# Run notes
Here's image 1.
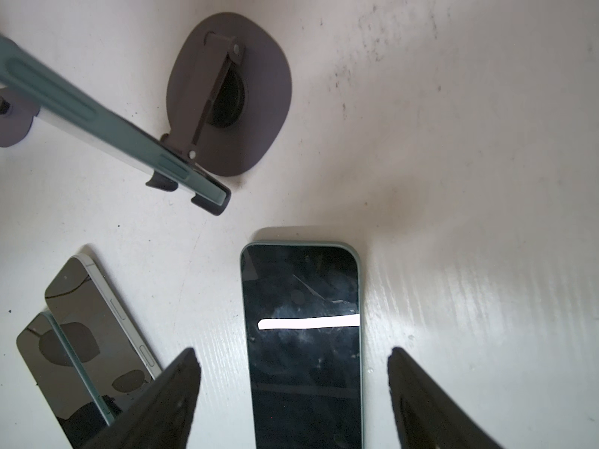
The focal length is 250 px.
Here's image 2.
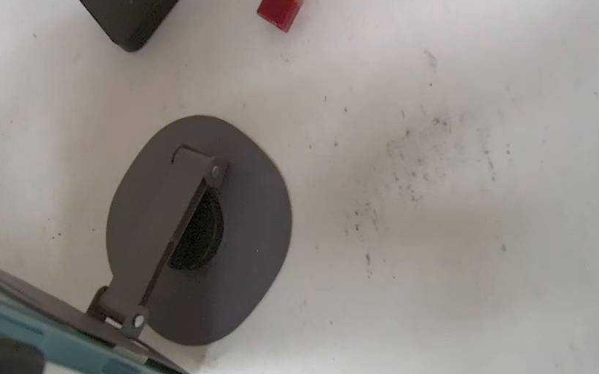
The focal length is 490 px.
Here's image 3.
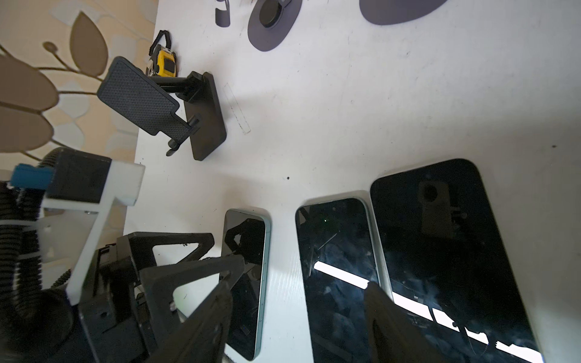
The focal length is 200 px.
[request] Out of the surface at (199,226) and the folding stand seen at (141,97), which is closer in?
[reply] the folding stand seen at (141,97)
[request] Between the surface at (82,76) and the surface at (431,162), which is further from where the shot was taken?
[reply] the surface at (82,76)
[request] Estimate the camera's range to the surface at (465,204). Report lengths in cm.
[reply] around 13.2 cm
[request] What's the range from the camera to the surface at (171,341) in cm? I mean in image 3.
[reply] around 6.1 cm
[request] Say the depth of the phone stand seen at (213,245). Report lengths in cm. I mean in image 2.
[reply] around 18.9 cm
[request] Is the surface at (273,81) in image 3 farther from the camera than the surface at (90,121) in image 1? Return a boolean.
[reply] true
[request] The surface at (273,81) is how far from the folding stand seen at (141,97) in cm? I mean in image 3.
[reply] around 15.2 cm
